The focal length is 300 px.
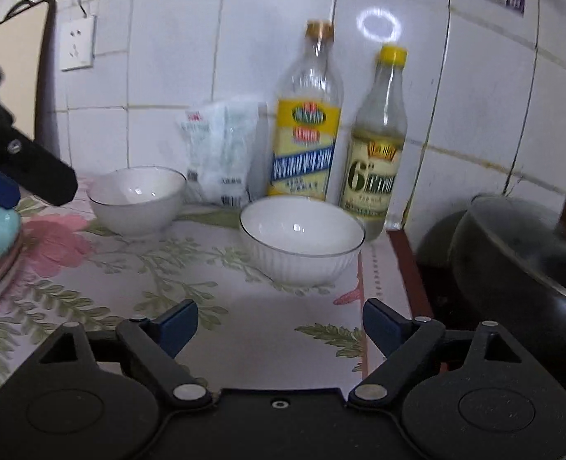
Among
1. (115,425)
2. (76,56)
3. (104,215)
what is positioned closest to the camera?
(115,425)

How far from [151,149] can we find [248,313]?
0.329m

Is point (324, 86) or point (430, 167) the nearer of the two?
point (324, 86)

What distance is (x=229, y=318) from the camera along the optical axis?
0.247 meters

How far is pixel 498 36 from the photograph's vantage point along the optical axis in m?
0.278

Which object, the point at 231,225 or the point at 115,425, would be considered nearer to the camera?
the point at 115,425

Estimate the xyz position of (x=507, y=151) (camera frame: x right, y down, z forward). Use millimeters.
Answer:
(327, -116, 349)

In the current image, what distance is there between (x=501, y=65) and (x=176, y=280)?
48.8 centimetres

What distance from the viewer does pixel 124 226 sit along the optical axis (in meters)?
0.290

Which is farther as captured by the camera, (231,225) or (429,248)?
(429,248)

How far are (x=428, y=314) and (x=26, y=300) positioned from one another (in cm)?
39.2

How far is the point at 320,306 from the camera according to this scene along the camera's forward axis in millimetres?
272

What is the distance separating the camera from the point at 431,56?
1.045ft

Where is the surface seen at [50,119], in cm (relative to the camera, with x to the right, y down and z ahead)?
(-45.0, -21.7, 44.1)

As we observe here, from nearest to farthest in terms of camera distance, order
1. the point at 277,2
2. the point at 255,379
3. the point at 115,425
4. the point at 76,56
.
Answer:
the point at 115,425
the point at 255,379
the point at 277,2
the point at 76,56

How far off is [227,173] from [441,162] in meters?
0.296

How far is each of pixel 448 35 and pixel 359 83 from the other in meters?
0.147

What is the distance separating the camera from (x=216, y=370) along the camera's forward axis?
7.79 inches

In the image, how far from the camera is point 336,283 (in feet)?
1.006

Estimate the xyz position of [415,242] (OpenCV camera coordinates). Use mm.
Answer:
(203, 18, 441)

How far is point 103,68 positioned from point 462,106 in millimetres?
545

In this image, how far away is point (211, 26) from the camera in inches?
13.59

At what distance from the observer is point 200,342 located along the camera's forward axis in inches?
8.62
